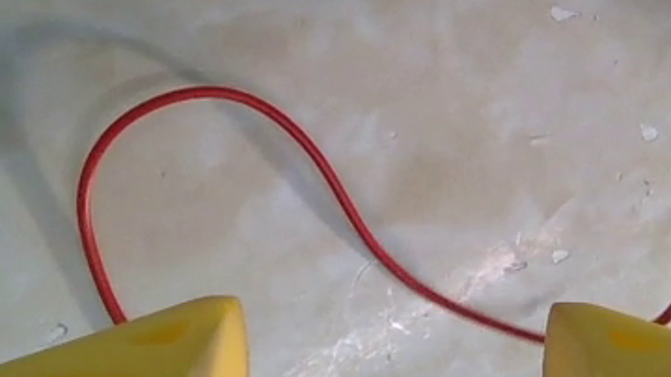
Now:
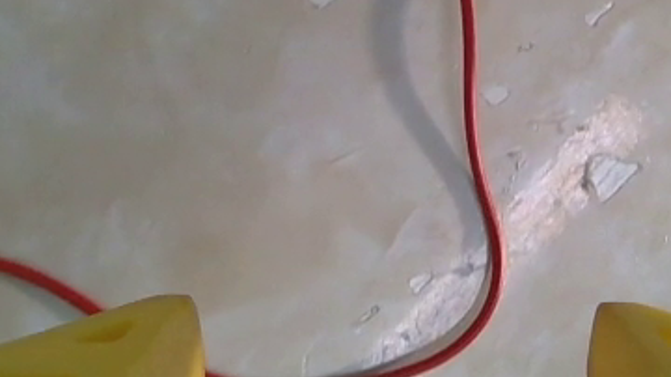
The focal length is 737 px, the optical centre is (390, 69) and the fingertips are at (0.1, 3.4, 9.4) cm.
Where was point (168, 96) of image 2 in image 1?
[437, 43]
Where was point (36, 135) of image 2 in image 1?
[339, 34]
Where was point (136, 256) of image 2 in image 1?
[378, 156]
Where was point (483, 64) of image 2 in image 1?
[648, 107]
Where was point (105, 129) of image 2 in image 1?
[387, 50]
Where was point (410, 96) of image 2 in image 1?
[594, 111]
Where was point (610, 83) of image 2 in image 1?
out of view
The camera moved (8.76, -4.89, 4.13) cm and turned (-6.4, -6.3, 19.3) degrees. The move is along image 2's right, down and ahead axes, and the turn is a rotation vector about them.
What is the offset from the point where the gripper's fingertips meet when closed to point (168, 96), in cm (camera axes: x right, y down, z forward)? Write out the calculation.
Match in image 1: (437, 43)
Lens distortion: small
With the camera's turn undone = (437, 43) rotated by (6.4, 6.3, -19.3) degrees = (493, -68)
Disparity in x = 493 - 168 = 325 px
Pixels from centre = 493 - 390 = 103 px
Depth = (focal length * move right - pixels from centre * move ahead) / disparity = (737 * 8.76 - 103 * 4.13) / 325 = (6456.12 - 425.39) / 325 = 6030.73 / 325 = 18.6 cm
Right of the camera = (x - centre x) * depth / focal length = (168 - 390) * 18.6 / 737 = -5.6 cm
Down from the camera = (y - centre y) * depth / focal length = (96 - 69) * 18.6 / 737 = 0.7 cm
Offset = (right, down, depth) - fingertips = (-5.6, 0.7, 18.6) - (0.1, 3.4, 9.4) = (-5.7, -2.7, 9.2) cm
If I closed now, would that point be between the fingertips? no
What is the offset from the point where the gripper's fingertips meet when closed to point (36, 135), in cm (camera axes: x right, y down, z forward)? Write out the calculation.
Match in image 1: (339, 34)
Lens distortion: small
With the camera's turn undone = (339, 34) rotated by (6.4, 6.3, -19.3) degrees = (396, -42)
Disparity in x = 396 - 36 = 360 px
Pixels from centre = 396 - 390 = 6 px
Depth = (focal length * move right - pixels from centre * move ahead) / disparity = (737 * 8.76 - 6 * 4.13) / 360 = (6456.12 - 24.78) / 360 = 6431.34 / 360 = 17.9 cm
Right of the camera = (x - centre x) * depth / focal length = (36 - 390) * 17.9 / 737 = -8.6 cm
Down from the camera = (y - centre y) * depth / focal length = (135 - 69) * 17.9 / 737 = 1.6 cm
Offset = (right, down, depth) - fingertips = (-8.6, 1.6, 17.9) - (0.1, 3.4, 9.4) = (-8.7, -1.8, 8.5) cm
If I closed now, would that point be between the fingertips? no
